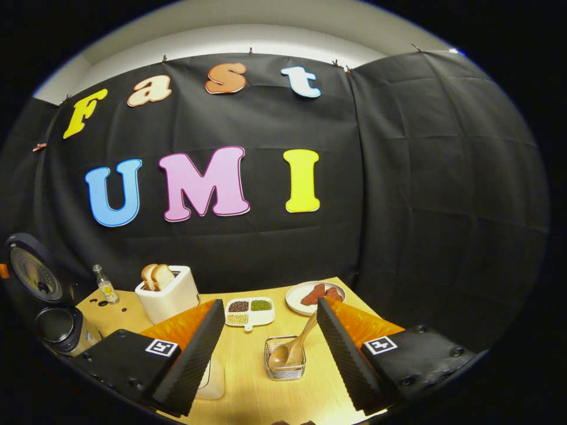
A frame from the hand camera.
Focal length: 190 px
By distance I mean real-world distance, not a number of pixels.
Distance (pixel (x=194, y=290), pixel (x=399, y=255)) = 937 millimetres.
distance from camera to pixel (x=208, y=159) = 686 millimetres.
true distance pixel (x=377, y=238) to pixel (x=140, y=209) = 1142 millimetres.
estimated depth of pixel (x=194, y=290) = 552 millimetres.
